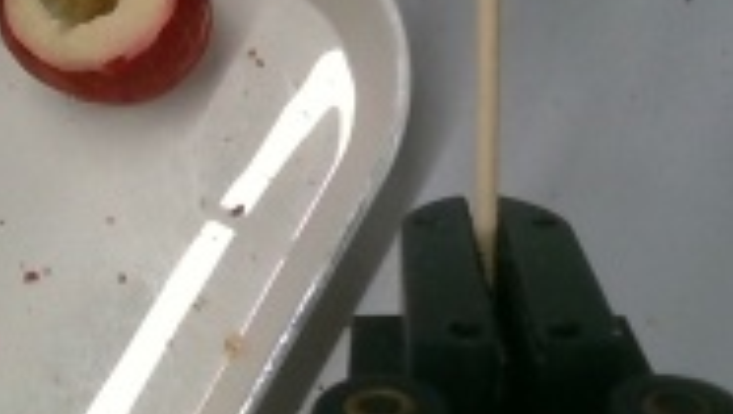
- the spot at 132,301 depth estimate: 14 cm
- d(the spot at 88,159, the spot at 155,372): 4 cm
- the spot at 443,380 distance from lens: 8 cm
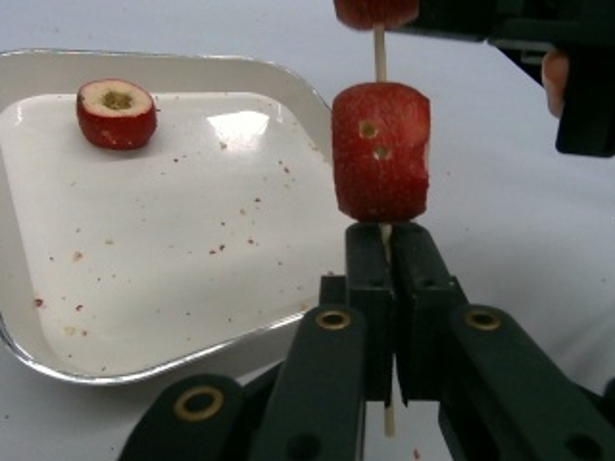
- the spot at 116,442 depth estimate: 12 cm
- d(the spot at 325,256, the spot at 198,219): 5 cm
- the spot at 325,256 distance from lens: 18 cm
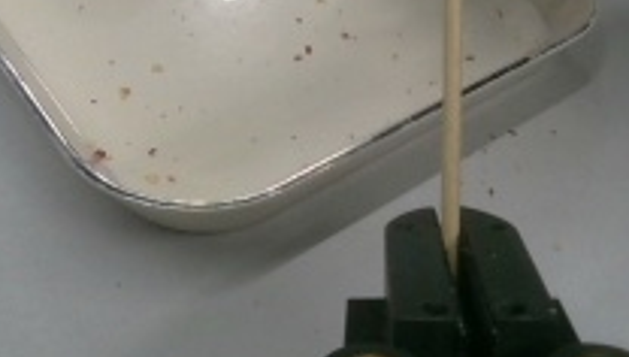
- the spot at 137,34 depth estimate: 17 cm
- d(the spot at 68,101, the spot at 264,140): 5 cm
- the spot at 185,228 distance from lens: 14 cm
